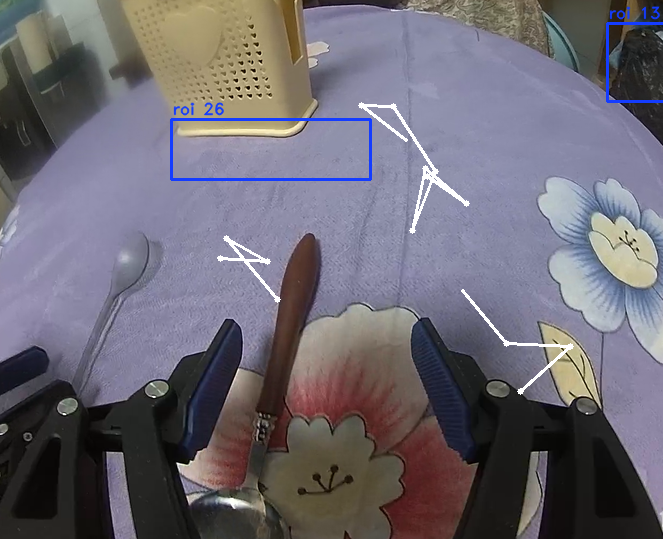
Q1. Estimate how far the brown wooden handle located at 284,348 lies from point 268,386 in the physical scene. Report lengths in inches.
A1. 0.7 in.

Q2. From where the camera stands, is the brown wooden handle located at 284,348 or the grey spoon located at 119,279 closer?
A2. The brown wooden handle.

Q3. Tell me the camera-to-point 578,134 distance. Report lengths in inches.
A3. 8.3 in.

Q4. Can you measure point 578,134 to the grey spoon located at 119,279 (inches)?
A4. 14.8 in.

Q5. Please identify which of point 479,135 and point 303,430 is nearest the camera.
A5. Point 303,430.

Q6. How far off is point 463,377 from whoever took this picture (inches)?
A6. 3.3 in.

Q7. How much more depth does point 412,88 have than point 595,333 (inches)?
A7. 5.7 in.

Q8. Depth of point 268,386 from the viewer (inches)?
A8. 5.2 in.

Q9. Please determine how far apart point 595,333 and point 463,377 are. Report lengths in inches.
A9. 4.1 in.

